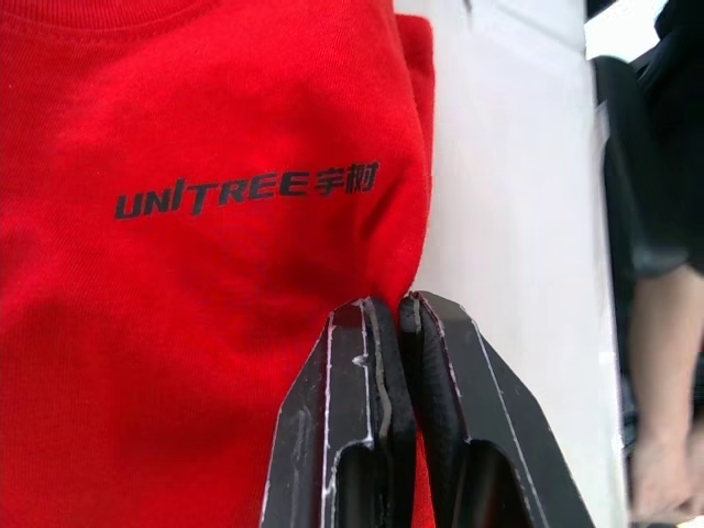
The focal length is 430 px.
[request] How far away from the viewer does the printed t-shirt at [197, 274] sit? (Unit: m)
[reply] 0.103
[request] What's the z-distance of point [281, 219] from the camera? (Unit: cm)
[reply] 10.3
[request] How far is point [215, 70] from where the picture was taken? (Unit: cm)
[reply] 10.5
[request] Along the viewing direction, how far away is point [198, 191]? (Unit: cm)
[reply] 10.5
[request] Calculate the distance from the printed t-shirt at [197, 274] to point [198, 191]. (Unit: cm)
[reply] 2.0
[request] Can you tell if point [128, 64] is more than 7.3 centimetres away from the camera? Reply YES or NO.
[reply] YES.
